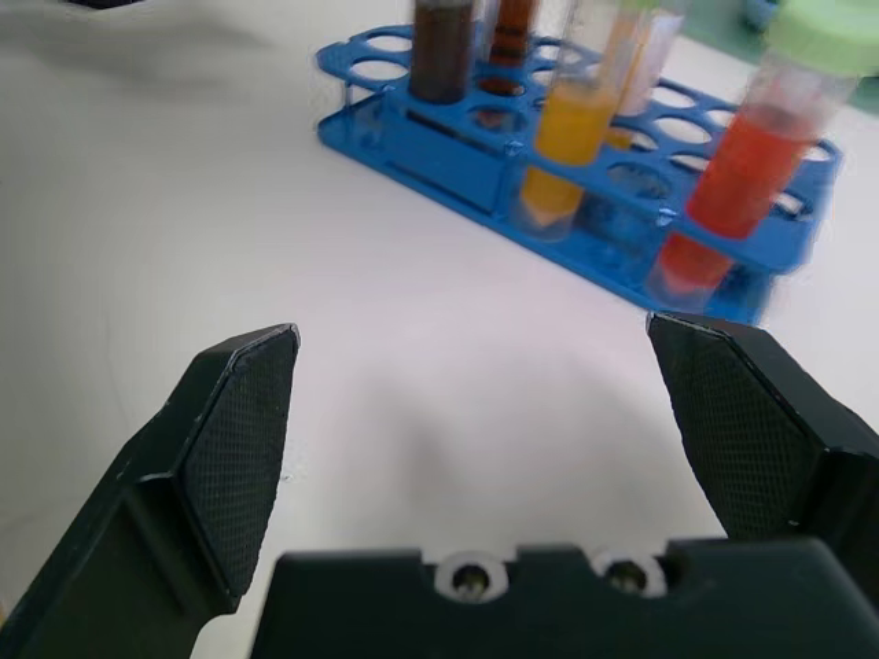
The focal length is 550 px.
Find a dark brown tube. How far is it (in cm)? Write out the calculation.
Pixel: (434, 37)
Opposite edges: (412, 49), (469, 53)
Size in pixels = √((469 − 412)² + (53 − 49)²) = 57 px
Real size ≈ 2.6 cm
Distance = focal length × real size ÷ size in pixels = 550 × 2.6 ÷ 57 = 25.1 cm
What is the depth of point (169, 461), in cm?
6.1
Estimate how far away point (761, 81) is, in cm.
18.1
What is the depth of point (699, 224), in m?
0.216
